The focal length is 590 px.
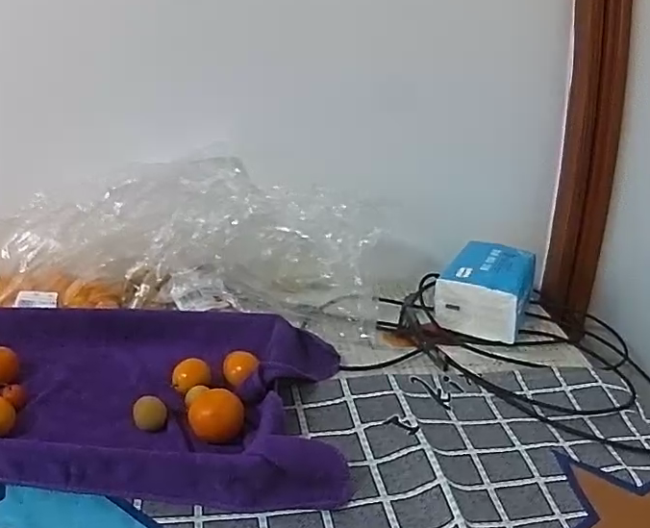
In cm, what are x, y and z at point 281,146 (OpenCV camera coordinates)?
(-4.9, -13.6, 67.4)

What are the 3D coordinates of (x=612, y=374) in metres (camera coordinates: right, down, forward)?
(0.297, 0.103, 0.552)

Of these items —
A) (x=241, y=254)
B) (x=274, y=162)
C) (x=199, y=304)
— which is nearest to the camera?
(x=199, y=304)

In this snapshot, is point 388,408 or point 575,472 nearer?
point 575,472

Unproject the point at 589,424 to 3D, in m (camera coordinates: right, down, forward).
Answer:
(0.237, 0.133, 0.475)

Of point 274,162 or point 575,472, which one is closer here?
point 575,472

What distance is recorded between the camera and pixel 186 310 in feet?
1.88

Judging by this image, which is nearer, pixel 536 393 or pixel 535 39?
pixel 536 393

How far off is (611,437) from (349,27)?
0.50m

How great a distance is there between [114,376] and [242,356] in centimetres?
12.0

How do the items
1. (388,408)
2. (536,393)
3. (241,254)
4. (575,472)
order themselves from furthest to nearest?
(241,254) → (536,393) → (388,408) → (575,472)

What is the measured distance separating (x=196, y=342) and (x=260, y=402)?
4.72 inches

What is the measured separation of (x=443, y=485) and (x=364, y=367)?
0.17m

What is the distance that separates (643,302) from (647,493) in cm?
28.3

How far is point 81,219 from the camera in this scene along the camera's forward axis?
619 mm

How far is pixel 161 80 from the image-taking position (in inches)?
24.60

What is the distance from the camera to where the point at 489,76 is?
2.214 feet

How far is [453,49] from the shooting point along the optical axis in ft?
2.16

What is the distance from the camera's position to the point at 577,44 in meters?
0.66

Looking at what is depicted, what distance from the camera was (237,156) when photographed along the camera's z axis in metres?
0.67

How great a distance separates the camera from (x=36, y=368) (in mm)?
502

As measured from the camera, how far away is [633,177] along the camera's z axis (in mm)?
629

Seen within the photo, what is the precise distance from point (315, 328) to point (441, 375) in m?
0.14
